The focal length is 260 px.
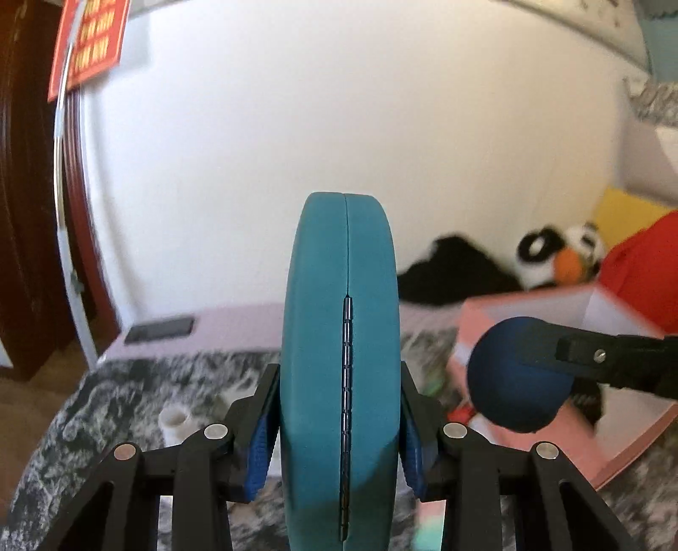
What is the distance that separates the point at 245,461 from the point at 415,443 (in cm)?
5.0

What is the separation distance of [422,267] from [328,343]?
566 millimetres

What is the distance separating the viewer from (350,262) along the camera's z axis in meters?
0.105

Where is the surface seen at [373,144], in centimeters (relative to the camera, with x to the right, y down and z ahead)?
(7.9, -26.5, 47.6)

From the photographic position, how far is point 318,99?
423 millimetres

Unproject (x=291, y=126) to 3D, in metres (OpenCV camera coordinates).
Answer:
(-0.073, -0.288, 0.445)

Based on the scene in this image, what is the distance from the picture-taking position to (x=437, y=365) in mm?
413

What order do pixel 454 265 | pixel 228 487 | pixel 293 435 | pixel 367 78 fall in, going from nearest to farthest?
pixel 228 487
pixel 293 435
pixel 367 78
pixel 454 265

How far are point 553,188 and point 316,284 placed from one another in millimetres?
779

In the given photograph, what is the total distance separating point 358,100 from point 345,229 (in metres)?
0.448

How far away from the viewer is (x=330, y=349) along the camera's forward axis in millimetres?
90

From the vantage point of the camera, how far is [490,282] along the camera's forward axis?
58.0 cm

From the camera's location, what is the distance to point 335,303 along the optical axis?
9.7 cm

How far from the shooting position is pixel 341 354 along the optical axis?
8.9 cm

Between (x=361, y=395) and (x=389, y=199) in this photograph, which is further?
(x=389, y=199)

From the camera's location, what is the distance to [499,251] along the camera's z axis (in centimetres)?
60.8

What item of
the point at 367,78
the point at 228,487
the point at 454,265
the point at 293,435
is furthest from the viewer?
the point at 454,265

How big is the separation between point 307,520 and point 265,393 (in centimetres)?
4.9

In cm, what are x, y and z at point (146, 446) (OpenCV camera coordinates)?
(-25.3, 22.4, 26.9)

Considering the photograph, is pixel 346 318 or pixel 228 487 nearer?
pixel 228 487

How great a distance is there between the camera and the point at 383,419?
0.268ft

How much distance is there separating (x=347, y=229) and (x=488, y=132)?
574 mm

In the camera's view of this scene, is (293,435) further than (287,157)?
No
